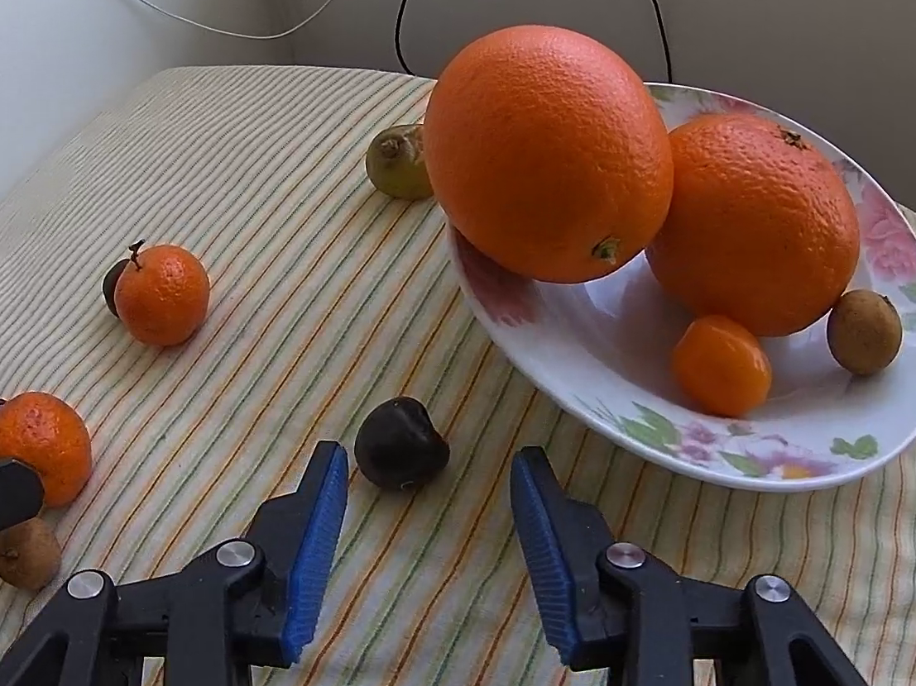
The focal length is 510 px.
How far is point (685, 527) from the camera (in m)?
0.114
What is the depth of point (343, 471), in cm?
11.3
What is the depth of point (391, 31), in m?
0.450
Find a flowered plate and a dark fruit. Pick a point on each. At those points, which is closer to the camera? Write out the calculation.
Flowered plate: pixel (793, 469), depth: about 8.9 cm
Dark fruit: pixel (401, 443), depth: about 12.5 cm
Comparison: 8.9 < 12.5
Closer to the camera: flowered plate
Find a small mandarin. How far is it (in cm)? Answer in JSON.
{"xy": [721, 364], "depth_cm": 11.2}
